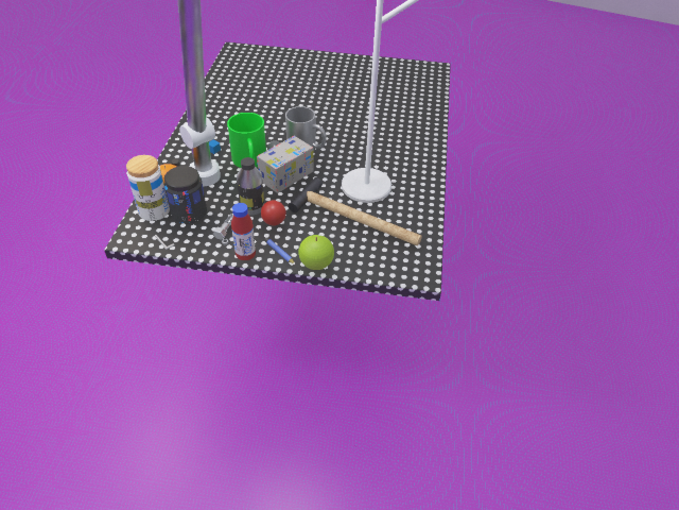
How far does the mug near (246, 140) lie from the point of view of this shot? Tell me briefly.
Answer:
1.46 meters.
how much further back is pixel (230, 160) compared to the bottle near (243, 233)
Tell me briefly.
Answer:
By about 0.30 meters.
Find the depth of the jar near (185, 194). Tell me briefly.
Answer:
Around 1.31 meters.
